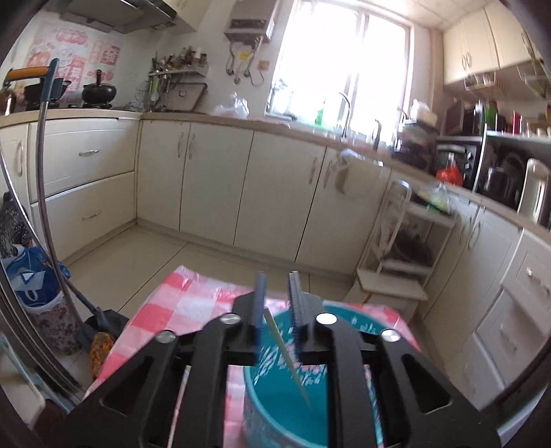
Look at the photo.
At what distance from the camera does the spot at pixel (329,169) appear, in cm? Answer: 102.4 cm
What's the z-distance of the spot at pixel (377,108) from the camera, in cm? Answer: 137.8 cm
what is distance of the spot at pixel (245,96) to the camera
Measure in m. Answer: 1.420 m
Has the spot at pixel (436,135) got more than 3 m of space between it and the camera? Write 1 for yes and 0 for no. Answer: 0
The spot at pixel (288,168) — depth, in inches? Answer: 41.4 in
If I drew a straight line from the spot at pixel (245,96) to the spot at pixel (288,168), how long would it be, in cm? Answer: 84.8 cm
